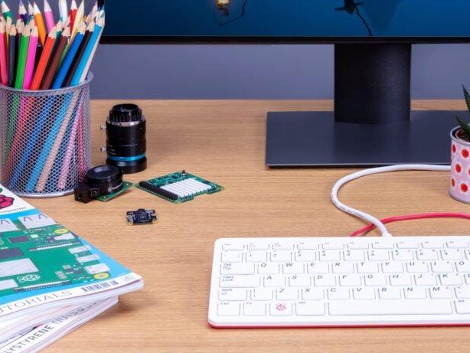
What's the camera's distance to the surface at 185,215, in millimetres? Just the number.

1198

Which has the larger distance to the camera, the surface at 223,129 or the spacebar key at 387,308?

surface at 223,129

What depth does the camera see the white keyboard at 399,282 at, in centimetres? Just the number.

106.3

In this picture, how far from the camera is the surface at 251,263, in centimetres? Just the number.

108.1

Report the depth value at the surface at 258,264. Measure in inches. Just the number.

42.5

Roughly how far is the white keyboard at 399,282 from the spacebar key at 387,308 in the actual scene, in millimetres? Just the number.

34

